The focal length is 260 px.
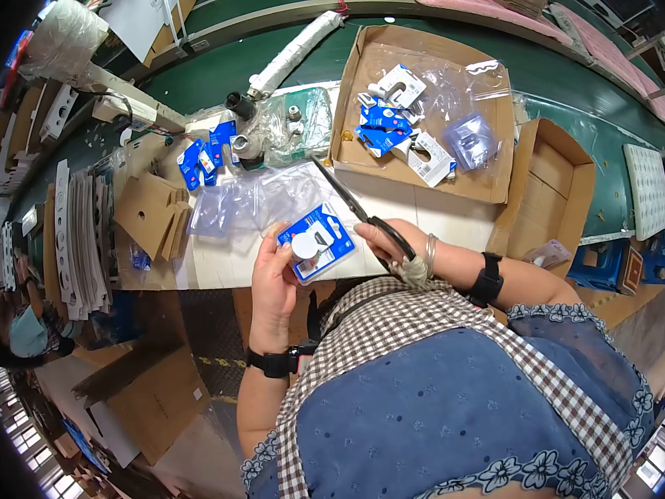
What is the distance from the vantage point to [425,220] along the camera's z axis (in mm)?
475

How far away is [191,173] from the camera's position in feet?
1.55

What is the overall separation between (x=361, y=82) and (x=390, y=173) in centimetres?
21.3

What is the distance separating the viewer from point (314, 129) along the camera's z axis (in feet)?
1.50

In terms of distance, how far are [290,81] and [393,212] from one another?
1.217ft

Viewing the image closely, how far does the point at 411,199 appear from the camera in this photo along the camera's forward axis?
0.47 meters

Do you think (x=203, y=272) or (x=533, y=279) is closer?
(x=533, y=279)

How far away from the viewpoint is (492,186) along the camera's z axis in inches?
17.92

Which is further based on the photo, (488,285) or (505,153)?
(505,153)

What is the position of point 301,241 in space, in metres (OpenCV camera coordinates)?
(-0.041, -0.010, 0.333)

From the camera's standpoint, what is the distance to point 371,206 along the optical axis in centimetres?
48.3

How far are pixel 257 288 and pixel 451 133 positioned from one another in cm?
44.3

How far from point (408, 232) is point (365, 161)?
0.727 ft

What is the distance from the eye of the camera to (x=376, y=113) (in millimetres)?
434

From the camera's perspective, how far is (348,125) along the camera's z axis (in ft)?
1.52

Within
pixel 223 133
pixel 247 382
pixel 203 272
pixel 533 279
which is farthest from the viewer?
pixel 203 272

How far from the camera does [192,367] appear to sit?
49.38 inches

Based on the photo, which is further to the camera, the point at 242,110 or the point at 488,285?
the point at 242,110

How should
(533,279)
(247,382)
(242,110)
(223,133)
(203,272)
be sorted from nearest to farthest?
(533,279) < (247,382) < (242,110) < (223,133) < (203,272)

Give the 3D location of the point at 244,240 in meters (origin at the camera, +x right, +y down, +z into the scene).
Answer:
(-0.180, -0.019, 0.499)

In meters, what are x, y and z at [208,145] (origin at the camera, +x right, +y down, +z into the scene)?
(-0.266, -0.218, 0.464)

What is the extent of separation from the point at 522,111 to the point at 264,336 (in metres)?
0.74

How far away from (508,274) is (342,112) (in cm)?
39.3
